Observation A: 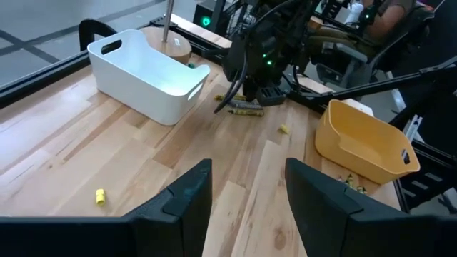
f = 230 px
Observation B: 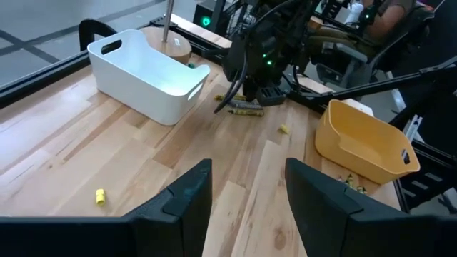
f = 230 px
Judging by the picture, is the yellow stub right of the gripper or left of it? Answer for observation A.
Left.
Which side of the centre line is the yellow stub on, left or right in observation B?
Left.
